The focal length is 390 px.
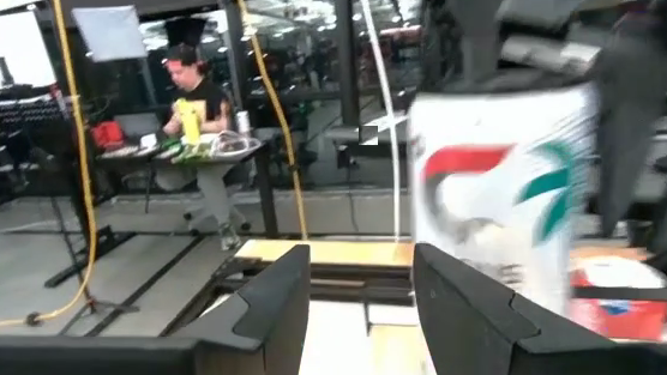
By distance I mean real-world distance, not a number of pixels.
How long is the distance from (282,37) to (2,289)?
2.637 metres

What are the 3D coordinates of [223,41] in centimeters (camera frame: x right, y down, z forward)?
(-92.6, -123.2, 325.0)

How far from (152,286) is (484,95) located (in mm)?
2504

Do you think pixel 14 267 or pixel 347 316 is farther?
pixel 14 267

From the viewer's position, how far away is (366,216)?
2887 millimetres

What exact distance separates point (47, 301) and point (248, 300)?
2743 millimetres

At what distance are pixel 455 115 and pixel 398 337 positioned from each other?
382 mm

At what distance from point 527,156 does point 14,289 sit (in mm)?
3085

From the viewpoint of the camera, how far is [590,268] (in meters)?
0.333

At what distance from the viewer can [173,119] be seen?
7.880 ft

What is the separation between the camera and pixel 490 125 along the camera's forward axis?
118 millimetres

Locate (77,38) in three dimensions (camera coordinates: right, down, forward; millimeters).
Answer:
(-2103, -1221, 3117)

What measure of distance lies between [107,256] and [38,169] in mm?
941

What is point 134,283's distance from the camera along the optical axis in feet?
7.610

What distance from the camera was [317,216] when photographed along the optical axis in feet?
9.708

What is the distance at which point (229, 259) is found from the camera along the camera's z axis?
2.106 feet

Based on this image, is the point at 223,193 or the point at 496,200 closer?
the point at 496,200

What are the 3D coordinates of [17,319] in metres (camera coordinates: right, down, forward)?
(-1.712, 0.715, 2.029)

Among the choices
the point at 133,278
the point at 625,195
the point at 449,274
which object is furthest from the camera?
the point at 133,278

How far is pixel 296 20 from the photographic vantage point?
10.318 ft

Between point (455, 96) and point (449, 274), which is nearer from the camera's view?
point (449, 274)

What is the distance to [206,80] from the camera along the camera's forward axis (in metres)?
2.762

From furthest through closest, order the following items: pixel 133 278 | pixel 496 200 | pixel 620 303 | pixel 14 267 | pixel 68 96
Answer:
pixel 14 267 > pixel 133 278 > pixel 68 96 > pixel 620 303 > pixel 496 200
